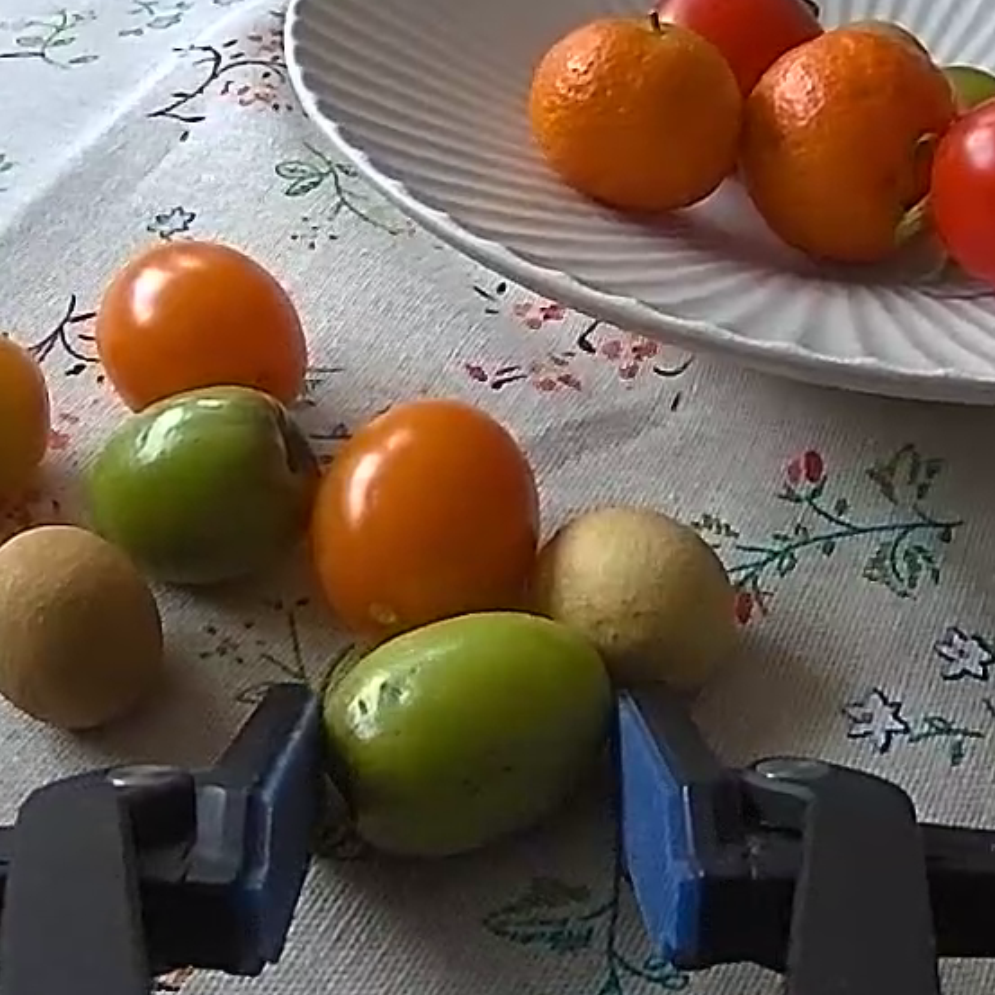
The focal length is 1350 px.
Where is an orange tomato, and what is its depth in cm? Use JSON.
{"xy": [427, 511], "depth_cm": 16.8}
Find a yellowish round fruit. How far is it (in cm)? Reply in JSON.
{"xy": [636, 596], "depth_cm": 16.1}
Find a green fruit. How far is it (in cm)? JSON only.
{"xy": [465, 729], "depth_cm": 14.1}
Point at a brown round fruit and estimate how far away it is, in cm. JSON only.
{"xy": [67, 625], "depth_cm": 15.8}
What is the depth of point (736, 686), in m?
0.172
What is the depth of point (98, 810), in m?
0.089
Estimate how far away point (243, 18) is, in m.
0.316
